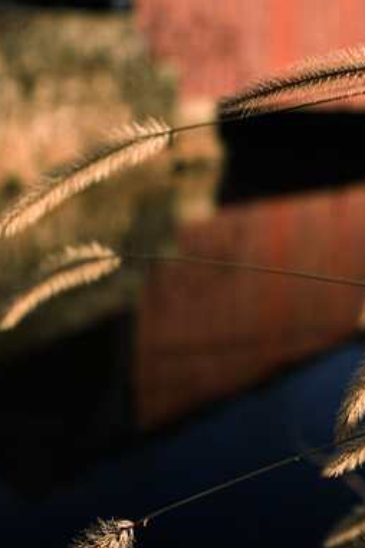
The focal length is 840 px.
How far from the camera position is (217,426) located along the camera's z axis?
2.88 m

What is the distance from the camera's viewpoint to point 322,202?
808cm

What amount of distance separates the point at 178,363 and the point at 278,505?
137 cm

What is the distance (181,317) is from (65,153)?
4.33 m

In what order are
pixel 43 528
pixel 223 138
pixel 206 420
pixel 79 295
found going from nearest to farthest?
pixel 43 528 < pixel 206 420 < pixel 79 295 < pixel 223 138

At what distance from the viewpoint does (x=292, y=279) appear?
5.18 metres

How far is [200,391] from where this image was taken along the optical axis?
324cm

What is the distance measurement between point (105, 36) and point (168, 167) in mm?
1544

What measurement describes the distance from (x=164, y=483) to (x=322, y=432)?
68 centimetres

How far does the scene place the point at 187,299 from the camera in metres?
4.68

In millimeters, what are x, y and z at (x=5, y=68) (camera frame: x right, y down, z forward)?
(-1559, -1805, 7669)

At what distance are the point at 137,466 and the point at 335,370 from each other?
46.6 inches

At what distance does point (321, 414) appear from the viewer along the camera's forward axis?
2.98 m

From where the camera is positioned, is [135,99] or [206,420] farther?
[135,99]

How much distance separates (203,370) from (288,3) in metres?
11.0

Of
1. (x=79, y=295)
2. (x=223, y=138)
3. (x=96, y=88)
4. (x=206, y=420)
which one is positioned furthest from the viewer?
(x=223, y=138)

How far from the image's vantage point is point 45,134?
807 centimetres

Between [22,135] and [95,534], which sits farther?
[22,135]

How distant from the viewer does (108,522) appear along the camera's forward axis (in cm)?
63

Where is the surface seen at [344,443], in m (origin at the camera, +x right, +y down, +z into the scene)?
(0.13, 0.14, 0.67)

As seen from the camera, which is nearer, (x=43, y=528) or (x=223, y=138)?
(x=43, y=528)

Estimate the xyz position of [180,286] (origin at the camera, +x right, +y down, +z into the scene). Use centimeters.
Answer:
(-1, 8, 493)

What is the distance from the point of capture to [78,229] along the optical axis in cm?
630
